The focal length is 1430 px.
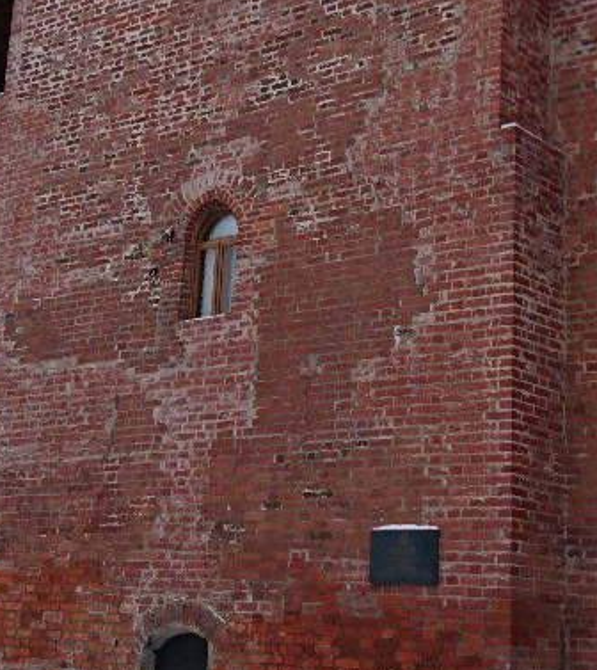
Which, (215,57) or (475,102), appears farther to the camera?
(215,57)

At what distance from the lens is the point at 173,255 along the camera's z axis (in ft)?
35.0

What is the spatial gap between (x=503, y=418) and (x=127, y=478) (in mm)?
3254

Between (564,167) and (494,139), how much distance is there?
60 cm

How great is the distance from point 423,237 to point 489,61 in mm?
1208

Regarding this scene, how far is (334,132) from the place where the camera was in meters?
9.78

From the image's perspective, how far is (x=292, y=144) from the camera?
395 inches

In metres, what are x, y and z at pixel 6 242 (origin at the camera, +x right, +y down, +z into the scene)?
(-2.43, -0.78, 12.02)

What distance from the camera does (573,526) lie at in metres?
8.75

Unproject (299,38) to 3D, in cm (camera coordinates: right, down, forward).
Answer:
(0, -214, 1018)

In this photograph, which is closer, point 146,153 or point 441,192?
point 441,192

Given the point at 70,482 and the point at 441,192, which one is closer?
the point at 441,192

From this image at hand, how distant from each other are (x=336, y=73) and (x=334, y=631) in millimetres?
3751

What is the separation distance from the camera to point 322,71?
32.7 feet

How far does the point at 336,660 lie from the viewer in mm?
9000

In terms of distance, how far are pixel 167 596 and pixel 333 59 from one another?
12.7 ft

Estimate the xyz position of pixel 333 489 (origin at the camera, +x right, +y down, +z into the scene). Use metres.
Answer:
(0.23, 0.99, 9.27)

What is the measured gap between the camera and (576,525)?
874cm

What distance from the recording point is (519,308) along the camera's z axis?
864 cm

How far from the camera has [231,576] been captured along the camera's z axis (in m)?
9.69

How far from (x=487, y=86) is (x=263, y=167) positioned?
6.28 feet
